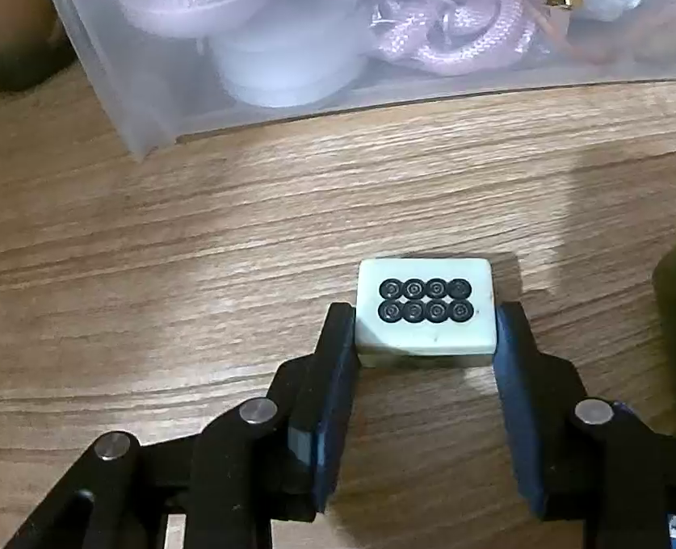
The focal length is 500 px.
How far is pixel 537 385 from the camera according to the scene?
0.084m

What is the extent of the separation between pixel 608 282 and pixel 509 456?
0.059m

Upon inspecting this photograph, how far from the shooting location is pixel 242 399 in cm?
12.8

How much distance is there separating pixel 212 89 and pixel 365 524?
0.141 metres

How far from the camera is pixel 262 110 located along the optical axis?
171 millimetres

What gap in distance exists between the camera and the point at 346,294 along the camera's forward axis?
139mm

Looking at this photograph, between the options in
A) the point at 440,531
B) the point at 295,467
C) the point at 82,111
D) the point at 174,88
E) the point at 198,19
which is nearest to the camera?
the point at 295,467

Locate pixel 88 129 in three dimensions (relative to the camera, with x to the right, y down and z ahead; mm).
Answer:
(-113, -58, 195)

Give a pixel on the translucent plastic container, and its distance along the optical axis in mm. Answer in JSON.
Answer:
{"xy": [412, 76], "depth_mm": 163}

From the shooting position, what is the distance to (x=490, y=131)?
0.163m

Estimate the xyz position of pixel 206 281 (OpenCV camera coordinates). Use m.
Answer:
(-0.040, 0.003, 0.148)

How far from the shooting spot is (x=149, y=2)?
12.4 centimetres

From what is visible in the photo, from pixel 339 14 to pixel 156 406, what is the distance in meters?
0.127

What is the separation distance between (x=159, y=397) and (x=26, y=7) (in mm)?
194

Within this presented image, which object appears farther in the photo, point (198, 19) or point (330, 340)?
point (198, 19)

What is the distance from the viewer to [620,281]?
128 mm

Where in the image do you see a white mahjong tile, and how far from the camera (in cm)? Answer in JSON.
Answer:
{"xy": [426, 298], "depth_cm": 11.7}

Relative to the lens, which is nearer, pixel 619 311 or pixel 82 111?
pixel 619 311

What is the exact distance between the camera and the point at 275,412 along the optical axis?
8.5 cm
